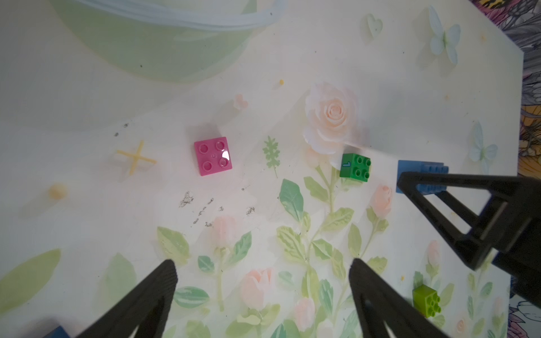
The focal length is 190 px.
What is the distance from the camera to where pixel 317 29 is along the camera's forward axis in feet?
0.853

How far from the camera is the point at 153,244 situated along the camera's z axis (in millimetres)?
183

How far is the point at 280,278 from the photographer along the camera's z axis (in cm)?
23.0

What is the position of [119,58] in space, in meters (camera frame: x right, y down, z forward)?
(-0.135, -0.092, 0.176)

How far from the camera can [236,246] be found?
0.694 ft

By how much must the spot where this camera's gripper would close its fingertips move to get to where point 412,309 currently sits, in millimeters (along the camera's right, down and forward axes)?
(52, -2, -29)

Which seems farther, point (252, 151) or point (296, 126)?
point (296, 126)

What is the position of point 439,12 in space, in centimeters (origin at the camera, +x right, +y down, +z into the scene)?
(34.3, -27.6, 36.9)

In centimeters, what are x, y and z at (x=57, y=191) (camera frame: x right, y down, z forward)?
(-17.3, 2.2, 15.9)

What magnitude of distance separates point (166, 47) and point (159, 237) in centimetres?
17.7

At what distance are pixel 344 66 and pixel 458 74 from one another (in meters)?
0.304

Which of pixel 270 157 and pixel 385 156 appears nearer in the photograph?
pixel 270 157

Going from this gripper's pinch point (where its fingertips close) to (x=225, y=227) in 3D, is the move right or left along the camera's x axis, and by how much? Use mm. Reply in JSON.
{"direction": "left", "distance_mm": 43}

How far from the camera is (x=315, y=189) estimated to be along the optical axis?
25.1 centimetres

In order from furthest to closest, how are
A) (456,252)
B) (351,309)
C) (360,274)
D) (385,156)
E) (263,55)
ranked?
1. (385,156)
2. (351,309)
3. (263,55)
4. (456,252)
5. (360,274)

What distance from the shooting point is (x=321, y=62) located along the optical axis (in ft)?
0.854

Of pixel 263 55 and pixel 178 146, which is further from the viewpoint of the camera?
pixel 263 55

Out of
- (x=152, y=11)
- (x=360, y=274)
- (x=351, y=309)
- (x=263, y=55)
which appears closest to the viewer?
(x=360, y=274)

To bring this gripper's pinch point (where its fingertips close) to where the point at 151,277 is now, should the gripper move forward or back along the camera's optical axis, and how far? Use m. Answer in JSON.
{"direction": "back", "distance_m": 0.017}

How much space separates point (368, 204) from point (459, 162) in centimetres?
25.7

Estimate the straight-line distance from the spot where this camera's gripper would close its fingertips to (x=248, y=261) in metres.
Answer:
0.134

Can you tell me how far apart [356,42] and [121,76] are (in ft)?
1.010

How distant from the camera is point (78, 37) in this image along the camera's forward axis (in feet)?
0.544

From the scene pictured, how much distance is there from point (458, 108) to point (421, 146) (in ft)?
0.473

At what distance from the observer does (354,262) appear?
99 millimetres

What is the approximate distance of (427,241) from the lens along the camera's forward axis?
0.334 m

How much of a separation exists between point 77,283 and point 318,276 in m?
0.252
